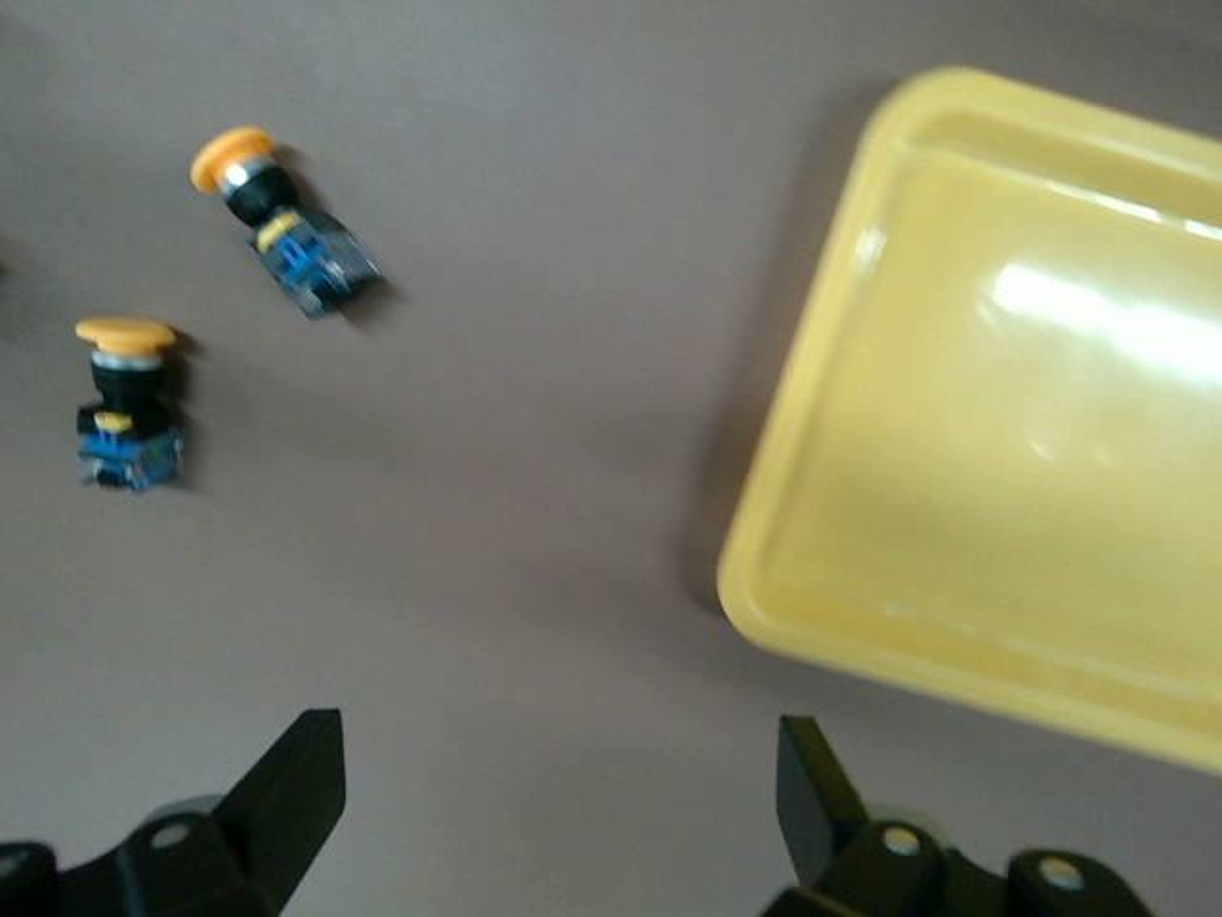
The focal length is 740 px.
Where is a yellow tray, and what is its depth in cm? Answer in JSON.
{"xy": [978, 520], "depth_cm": 36.6}
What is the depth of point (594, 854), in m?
0.43
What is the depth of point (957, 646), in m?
0.38
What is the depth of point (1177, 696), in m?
0.39
